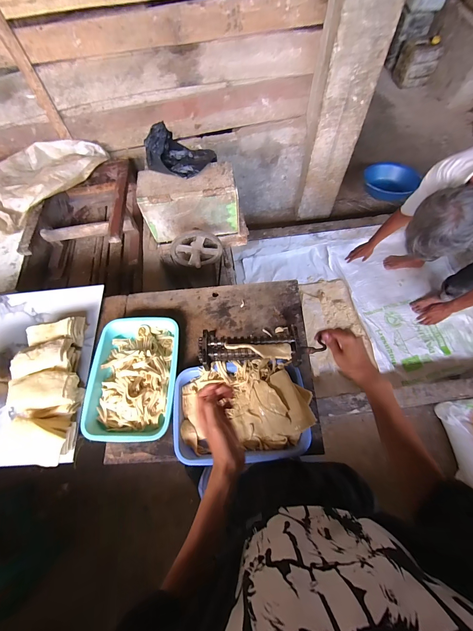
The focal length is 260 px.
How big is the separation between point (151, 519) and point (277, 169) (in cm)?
210.0

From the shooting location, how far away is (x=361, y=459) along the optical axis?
1294 millimetres

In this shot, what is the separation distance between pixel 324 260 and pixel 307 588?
5.787 ft

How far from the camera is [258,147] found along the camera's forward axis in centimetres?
160.7

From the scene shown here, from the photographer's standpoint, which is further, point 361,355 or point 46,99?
point 46,99

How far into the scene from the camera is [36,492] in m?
1.385

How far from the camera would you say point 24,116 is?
1323 mm

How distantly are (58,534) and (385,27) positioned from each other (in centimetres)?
272.8

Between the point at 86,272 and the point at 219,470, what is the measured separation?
4.297 feet

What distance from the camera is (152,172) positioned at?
0.955m

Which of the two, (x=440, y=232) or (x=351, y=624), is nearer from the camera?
(x=351, y=624)

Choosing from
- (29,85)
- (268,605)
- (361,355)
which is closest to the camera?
(268,605)

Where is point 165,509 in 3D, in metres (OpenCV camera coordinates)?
(-0.348, 0.954, 1.301)

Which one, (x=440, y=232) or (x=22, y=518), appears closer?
(x=440, y=232)

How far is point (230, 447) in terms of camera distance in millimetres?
408

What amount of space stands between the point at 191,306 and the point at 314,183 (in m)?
1.367

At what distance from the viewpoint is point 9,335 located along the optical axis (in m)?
0.807

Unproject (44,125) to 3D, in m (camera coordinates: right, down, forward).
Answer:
(-0.994, -0.981, 1.370)

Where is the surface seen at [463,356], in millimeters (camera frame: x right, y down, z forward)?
(1265, 230, 1475)

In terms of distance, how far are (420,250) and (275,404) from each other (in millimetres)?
779

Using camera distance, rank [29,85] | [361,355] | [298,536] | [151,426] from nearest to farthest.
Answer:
[298,536] < [361,355] < [151,426] < [29,85]

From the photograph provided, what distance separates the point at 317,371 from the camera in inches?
56.93

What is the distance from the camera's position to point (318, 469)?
0.502 meters
